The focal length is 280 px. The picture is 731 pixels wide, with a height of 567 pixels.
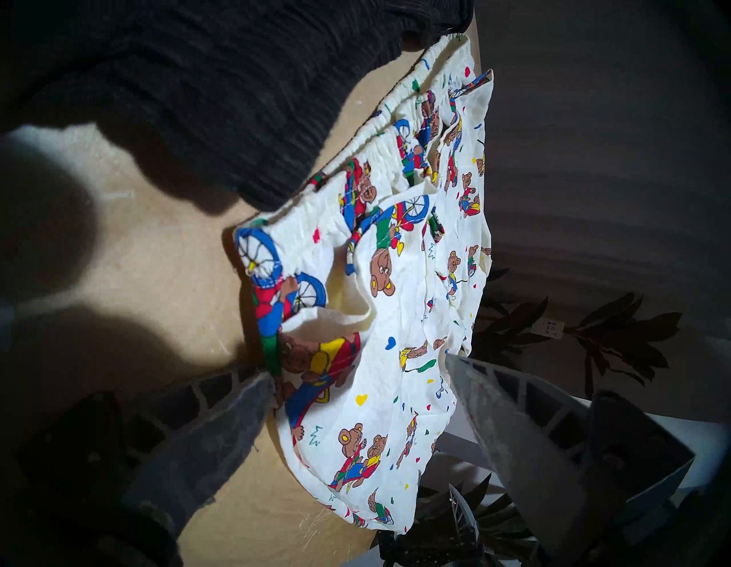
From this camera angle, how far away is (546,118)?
74.1 cm

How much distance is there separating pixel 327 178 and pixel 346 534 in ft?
1.047

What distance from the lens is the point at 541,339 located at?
43.39 inches

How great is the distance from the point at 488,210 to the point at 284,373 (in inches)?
46.79

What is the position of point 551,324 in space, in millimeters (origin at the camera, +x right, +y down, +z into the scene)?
(798, 179, 1079)

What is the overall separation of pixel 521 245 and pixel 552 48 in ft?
2.505

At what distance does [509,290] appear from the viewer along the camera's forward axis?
1411 mm

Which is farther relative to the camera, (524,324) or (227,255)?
(524,324)

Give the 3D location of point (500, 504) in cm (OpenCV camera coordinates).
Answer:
(49.8, 79.0, 84.0)

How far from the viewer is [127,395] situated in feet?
0.214

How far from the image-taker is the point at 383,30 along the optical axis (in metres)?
0.101

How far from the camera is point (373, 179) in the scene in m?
0.135

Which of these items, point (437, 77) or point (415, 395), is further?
point (415, 395)

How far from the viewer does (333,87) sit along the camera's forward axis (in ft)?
0.218

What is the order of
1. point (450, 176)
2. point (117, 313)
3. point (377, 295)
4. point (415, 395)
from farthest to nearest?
point (415, 395) → point (450, 176) → point (377, 295) → point (117, 313)

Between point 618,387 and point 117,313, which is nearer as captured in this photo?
point 117,313

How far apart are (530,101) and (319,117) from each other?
0.986 m

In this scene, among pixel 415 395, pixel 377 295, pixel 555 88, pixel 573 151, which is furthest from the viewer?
pixel 573 151

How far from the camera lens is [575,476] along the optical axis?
0.049 m

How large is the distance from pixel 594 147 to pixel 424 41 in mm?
941

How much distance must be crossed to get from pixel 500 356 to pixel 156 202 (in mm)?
1342

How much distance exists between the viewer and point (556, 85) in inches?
25.88

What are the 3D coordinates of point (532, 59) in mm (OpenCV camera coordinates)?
(483, -620, 638)
